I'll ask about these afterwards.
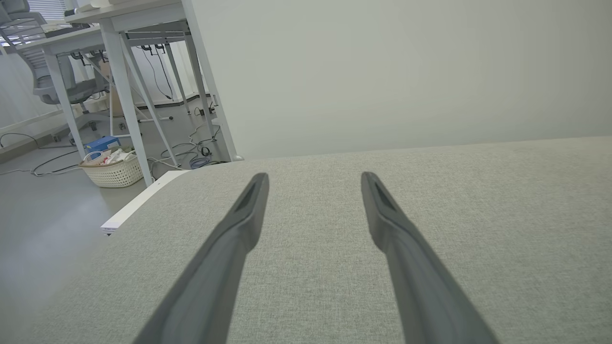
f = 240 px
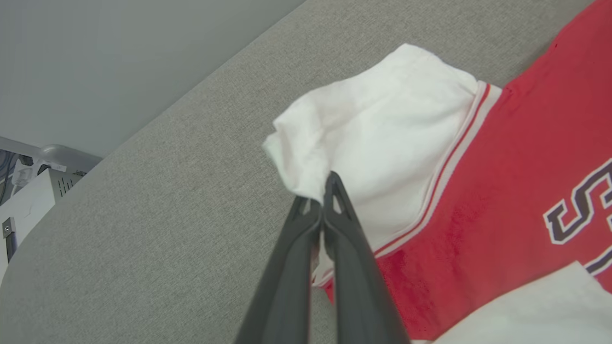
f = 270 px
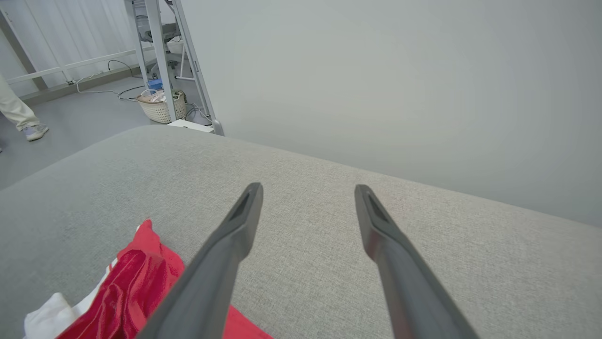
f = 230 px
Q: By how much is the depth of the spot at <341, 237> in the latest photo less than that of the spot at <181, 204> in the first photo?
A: 111 millimetres
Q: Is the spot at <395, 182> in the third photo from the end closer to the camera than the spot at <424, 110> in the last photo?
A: yes
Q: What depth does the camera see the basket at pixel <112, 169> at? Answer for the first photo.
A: 1205 millimetres
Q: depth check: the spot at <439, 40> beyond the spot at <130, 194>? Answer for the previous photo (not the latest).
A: no
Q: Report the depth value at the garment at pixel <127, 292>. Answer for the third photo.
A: 192 millimetres
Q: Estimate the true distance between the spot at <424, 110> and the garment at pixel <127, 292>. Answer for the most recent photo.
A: 537 millimetres
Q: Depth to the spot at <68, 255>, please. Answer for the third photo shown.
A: 287 millimetres
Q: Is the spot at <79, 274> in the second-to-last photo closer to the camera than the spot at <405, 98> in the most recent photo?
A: yes
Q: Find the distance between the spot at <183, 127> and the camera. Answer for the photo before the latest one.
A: 273 millimetres
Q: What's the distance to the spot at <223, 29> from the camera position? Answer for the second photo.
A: 454 millimetres
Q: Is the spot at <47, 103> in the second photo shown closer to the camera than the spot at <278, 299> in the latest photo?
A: no
